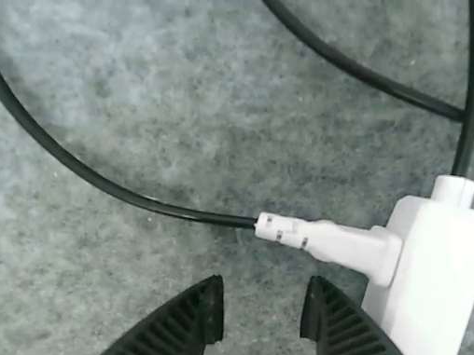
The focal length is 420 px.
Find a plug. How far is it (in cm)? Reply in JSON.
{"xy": [345, 244], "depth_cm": 11.7}
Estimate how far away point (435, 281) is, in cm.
11.2
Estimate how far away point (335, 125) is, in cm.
12.7
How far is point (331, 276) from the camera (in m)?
0.137
